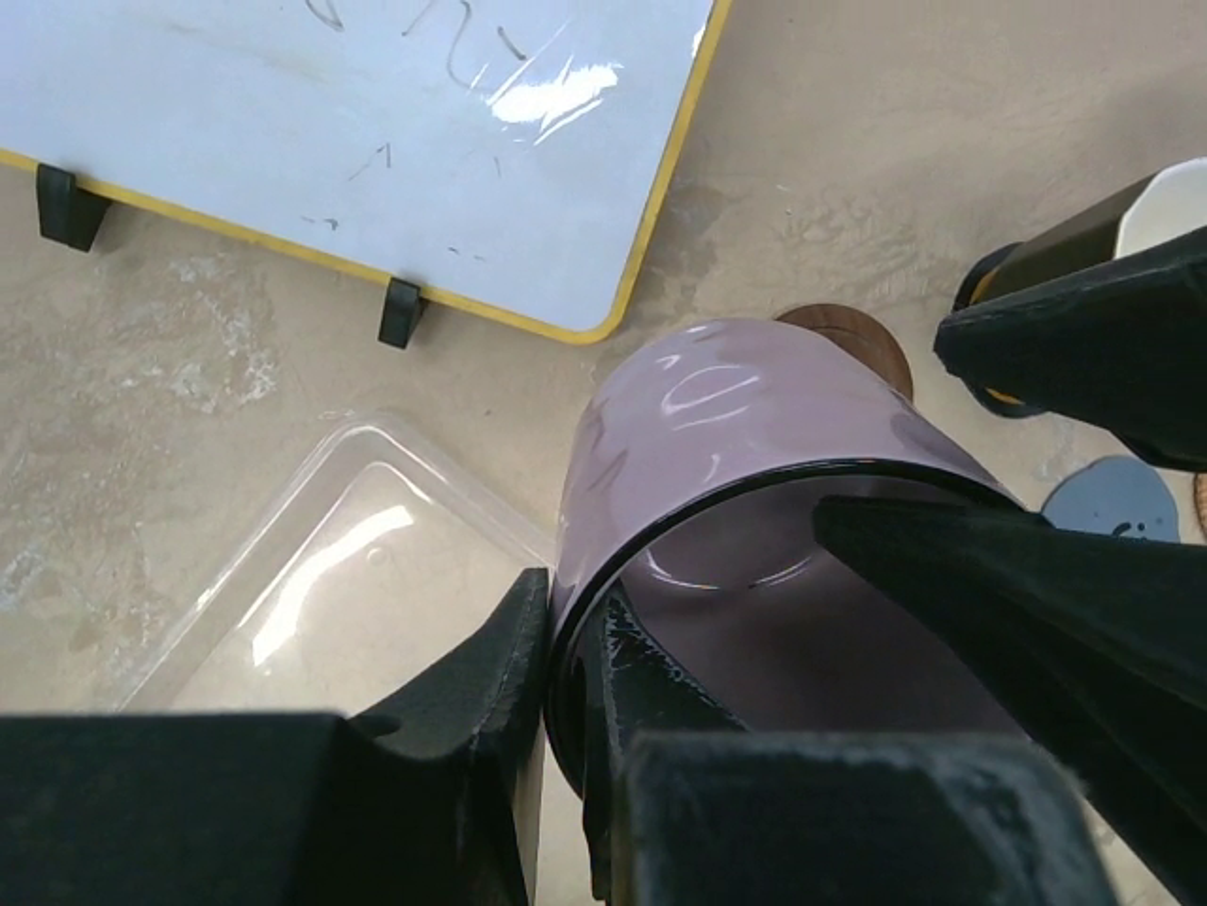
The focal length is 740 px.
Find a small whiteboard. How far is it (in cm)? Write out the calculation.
Position in the image: (472, 150)
Edges: (68, 170), (668, 170)
Span in the image = 668 - 68 = 600 px
Physical span ≈ 25.2 cm
Distance = focal length * physical span / span in the image = 740 * 25.2 / 600 = 31.1 cm
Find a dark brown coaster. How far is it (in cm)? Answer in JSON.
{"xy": [843, 325], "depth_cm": 36.5}
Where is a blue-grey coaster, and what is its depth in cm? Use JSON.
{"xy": [1117, 495], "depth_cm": 38.6}
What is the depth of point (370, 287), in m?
0.348
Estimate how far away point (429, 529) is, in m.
0.348
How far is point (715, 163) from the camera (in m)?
0.367
